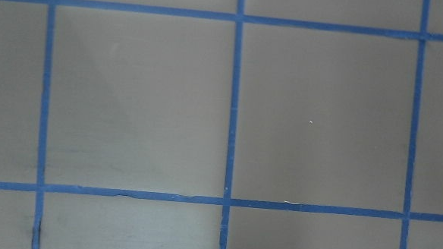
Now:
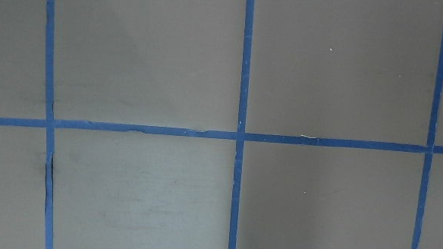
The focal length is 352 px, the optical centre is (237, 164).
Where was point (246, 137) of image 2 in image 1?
[232, 202]
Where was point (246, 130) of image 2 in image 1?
[232, 196]
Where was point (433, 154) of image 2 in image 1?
[409, 220]
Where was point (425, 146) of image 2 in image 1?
[402, 213]
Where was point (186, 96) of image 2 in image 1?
[175, 163]
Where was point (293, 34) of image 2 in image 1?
[276, 108]
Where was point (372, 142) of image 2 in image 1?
[352, 208]
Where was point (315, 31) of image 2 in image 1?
[297, 105]
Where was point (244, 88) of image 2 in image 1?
[231, 156]
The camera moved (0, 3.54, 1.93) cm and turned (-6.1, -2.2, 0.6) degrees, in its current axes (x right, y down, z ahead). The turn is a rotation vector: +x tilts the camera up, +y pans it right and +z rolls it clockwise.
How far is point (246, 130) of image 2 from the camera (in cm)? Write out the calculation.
Same point in image 1: (232, 196)
Lens distortion: small
Corrected for the turn = (232, 196) rotated by (6.1, 2.2, -0.6) degrees = (246, 158)
Parallax in y = 158 - 130 = 28 px
Pixels from centre = 158 - 164 = -6 px
Depth = (focal length * move down - pixels from centre * move ahead) / parallax = (352 * 3.54 - (-6) * 1.93) / 28 = (1246.08 - (-11.58)) / 28 = 1257.66 / 28 = 44.9 cm
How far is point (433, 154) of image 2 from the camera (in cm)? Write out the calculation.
Same point in image 1: (409, 220)
Lens distortion: small
Corrected for the turn = (409, 220) rotated by (6.1, 2.2, -0.6) degrees = (424, 181)
Parallax in y = 181 - 154 = 27 px
Pixels from centre = 181 - 164 = 17 px
Depth = (focal length * move down - pixels from centre * move ahead) / parallax = (352 * 3.54 - 17 * 1.93) / 27 = (1246.08 - 32.81) / 27 = 1213.27 / 27 = 44.9 cm
